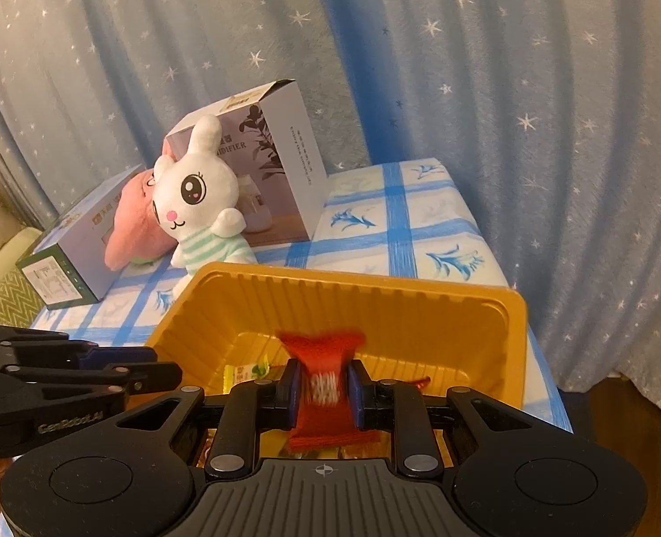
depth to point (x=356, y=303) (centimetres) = 24
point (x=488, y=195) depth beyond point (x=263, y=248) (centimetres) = 8
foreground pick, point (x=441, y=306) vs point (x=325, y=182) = point (x=441, y=306)
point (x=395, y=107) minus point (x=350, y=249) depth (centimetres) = 12
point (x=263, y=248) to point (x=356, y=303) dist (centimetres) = 22
